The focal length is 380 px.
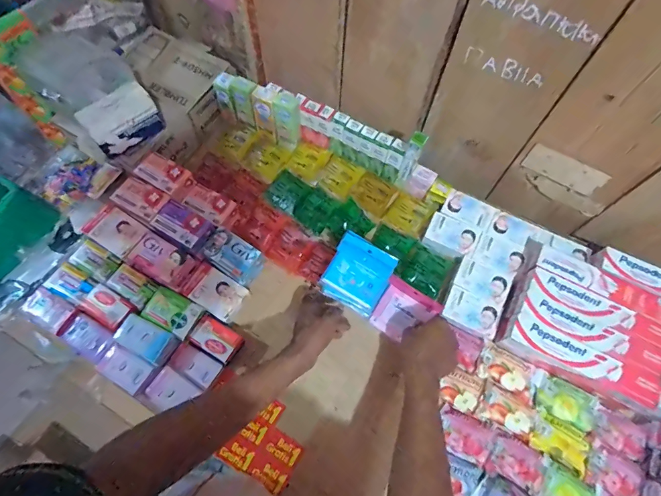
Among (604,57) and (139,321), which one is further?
(139,321)

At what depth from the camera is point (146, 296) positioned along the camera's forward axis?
2.084 ft

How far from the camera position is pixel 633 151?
56.8 centimetres

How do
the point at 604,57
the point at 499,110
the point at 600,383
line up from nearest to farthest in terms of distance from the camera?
1. the point at 604,57
2. the point at 600,383
3. the point at 499,110

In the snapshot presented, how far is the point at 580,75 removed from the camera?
530 millimetres

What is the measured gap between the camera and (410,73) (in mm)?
697

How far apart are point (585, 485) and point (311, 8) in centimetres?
88.8

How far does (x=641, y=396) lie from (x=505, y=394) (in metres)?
0.189

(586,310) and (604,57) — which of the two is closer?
(604,57)

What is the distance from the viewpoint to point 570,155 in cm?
63.1

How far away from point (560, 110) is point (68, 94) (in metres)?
0.789

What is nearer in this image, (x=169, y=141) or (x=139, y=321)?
(x=139, y=321)

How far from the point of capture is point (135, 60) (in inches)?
30.48

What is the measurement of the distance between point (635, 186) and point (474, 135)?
269mm

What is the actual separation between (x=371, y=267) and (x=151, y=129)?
46.4cm

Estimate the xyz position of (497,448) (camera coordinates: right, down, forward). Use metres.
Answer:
(0.253, 0.303, 0.576)

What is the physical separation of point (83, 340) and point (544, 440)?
0.740 meters

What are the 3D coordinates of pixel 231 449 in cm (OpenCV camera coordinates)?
(-15.3, 31.2, 59.0)

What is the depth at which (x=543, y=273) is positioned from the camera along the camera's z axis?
635mm

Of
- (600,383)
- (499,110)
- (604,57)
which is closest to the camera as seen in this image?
(604,57)

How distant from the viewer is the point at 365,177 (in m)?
0.758

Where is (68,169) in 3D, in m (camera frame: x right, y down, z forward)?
(-0.487, -0.146, 0.707)

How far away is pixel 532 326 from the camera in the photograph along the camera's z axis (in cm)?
59.9
